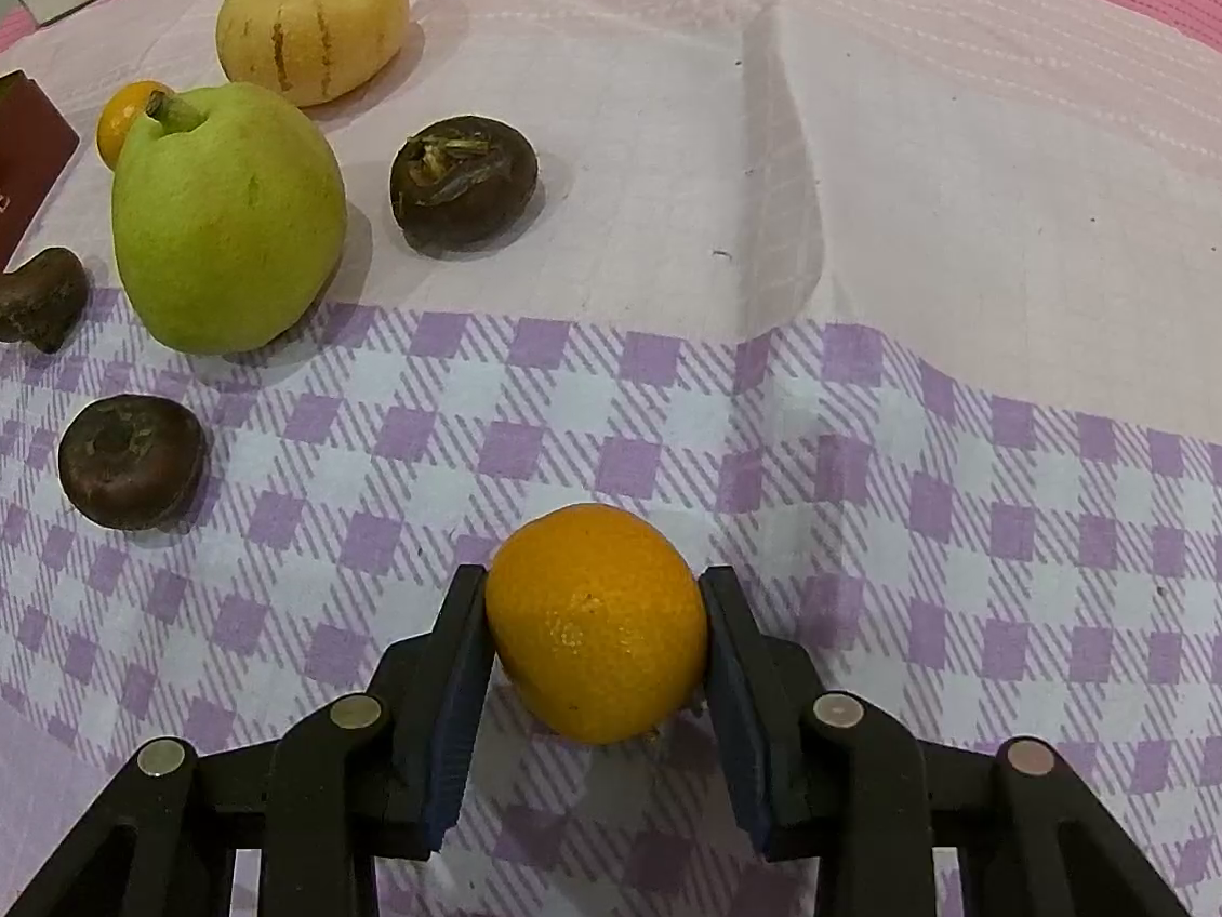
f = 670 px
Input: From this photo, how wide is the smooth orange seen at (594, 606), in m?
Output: About 0.034 m.
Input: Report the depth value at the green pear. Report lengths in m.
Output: The camera is 0.116 m from the green pear.
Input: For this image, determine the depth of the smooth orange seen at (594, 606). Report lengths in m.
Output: 0.098 m.
